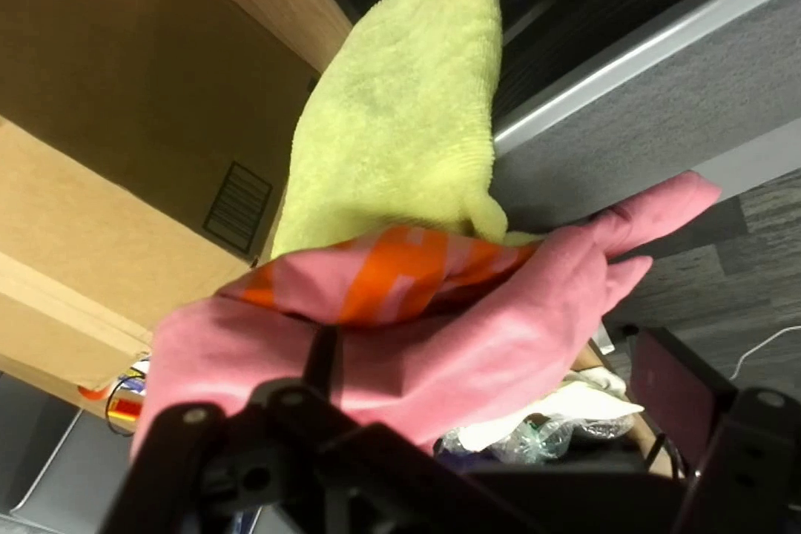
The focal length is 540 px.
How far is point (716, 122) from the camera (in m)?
0.178
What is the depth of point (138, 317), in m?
0.474
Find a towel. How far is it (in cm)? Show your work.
Location: (482, 310)
Endpoints: (409, 227), (446, 430)
Size in the image = sqrt((446 - 409)**2 + (430 - 227)**2) = 206 px
True size ~ 7.4 cm
Depth = focal length * true size / size in the image = 540 * 7.4 / 206 = 19.4 cm
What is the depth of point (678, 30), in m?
0.159
